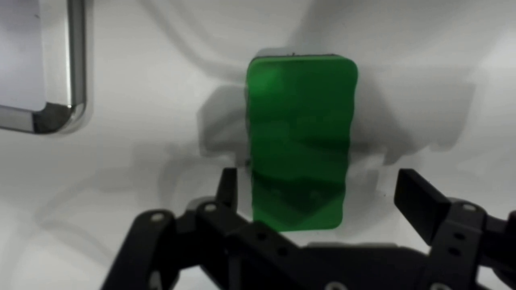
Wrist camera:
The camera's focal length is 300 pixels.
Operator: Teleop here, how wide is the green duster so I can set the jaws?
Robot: The green duster: about 5.5 cm.
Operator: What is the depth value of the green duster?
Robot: I'd say 15.7 cm.
